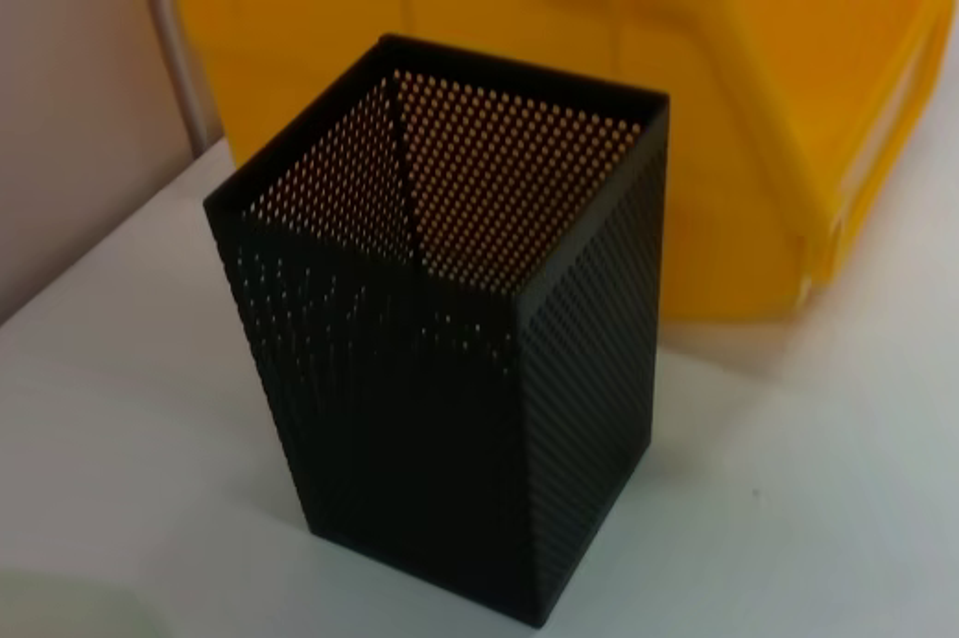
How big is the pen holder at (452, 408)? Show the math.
Physical size ≈ 12.6 cm
Edges: (375, 559), (485, 56)
Size in the image = √((485 - 375)² + (559 - 56)²) = 515 px
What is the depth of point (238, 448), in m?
0.33
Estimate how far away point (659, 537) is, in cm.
29.4
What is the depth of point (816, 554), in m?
0.29
